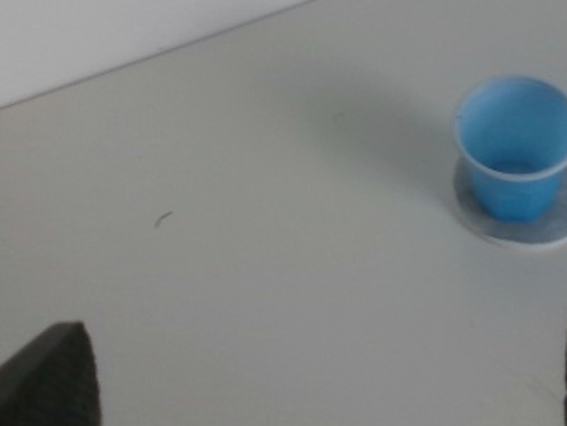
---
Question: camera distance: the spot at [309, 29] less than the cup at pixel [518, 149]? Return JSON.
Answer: {"answer": false}

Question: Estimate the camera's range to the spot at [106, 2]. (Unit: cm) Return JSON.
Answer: {"answer_cm": 57.5}

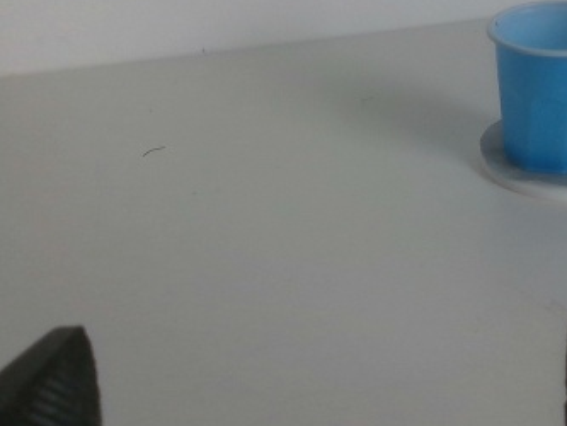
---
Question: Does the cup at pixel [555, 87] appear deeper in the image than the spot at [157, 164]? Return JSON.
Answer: {"answer": false}

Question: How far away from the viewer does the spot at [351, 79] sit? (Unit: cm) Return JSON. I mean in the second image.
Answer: {"answer_cm": 58.0}

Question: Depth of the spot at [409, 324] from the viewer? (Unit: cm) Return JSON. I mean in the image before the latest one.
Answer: {"answer_cm": 48.3}

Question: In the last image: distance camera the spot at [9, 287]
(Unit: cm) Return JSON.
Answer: {"answer_cm": 41.2}

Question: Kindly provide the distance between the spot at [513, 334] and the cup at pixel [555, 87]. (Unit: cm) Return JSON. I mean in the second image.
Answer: {"answer_cm": 13.5}

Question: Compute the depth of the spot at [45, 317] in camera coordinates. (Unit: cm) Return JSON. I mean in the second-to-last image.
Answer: {"answer_cm": 54.4}

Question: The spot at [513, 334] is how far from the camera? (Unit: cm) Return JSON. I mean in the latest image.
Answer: {"answer_cm": 34.2}

